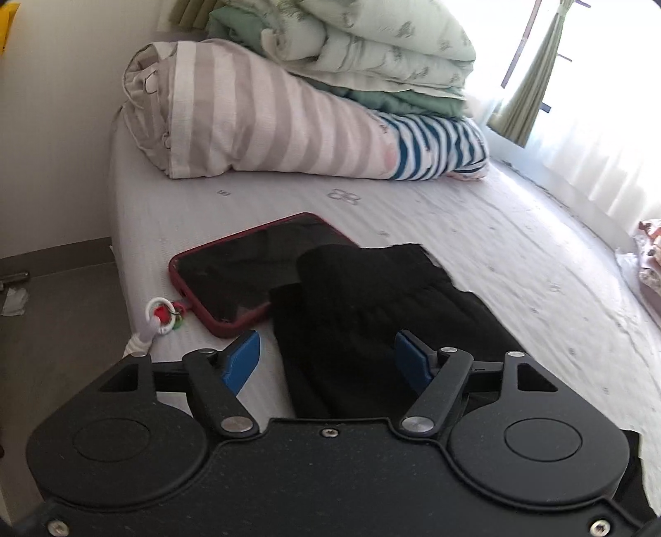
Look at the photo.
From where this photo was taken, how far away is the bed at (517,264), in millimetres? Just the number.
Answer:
449
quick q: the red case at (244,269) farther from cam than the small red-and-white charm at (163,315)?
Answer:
yes
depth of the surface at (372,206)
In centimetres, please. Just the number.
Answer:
41.6
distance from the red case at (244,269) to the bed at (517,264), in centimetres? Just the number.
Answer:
44.1
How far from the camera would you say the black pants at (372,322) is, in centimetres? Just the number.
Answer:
19.1
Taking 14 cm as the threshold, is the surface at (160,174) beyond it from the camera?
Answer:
yes
